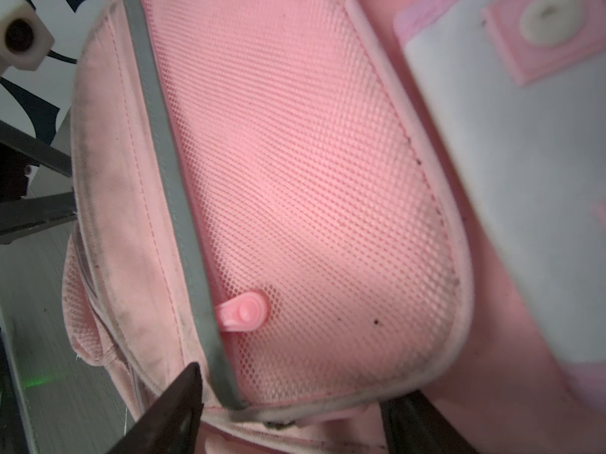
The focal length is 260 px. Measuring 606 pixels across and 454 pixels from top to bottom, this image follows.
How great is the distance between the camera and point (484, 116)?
0.068 m

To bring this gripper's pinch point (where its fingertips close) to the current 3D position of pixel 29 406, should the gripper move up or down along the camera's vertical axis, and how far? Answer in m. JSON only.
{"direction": "down", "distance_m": 0.142}

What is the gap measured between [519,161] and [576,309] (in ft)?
0.116

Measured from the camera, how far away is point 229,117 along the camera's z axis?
0.098 m

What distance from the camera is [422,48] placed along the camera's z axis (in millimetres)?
74

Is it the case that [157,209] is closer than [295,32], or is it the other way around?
[295,32]

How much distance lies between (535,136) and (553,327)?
0.044 metres

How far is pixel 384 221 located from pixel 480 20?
2.13 inches

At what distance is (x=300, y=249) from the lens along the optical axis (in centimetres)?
8.5

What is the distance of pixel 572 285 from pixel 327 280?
59mm

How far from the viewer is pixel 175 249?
0.334 feet

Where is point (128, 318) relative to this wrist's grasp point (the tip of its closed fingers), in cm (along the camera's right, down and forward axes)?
(-7.8, -1.0, 2.3)

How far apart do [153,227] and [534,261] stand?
0.432 ft

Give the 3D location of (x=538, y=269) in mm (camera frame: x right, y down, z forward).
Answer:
(58, 10, 65)

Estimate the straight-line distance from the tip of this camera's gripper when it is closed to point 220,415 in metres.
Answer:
0.027

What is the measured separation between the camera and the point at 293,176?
0.085 m

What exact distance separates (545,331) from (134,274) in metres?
0.150

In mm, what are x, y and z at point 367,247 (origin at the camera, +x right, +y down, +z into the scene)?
(19, 6, 76)

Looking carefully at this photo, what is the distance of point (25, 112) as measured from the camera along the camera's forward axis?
16.20 inches

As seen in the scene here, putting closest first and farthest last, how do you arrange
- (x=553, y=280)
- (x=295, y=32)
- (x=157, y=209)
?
(x=553, y=280) < (x=295, y=32) < (x=157, y=209)

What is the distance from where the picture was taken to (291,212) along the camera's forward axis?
0.279 feet

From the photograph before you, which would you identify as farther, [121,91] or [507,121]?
[121,91]

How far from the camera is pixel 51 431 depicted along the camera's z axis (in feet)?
0.830

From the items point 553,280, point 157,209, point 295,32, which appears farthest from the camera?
point 157,209

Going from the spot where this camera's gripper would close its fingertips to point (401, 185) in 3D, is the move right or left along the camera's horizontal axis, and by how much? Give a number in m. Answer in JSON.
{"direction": "right", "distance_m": 0.032}

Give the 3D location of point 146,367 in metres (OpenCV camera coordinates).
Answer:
(-0.070, 0.059, 0.112)

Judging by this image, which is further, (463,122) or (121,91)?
(121,91)
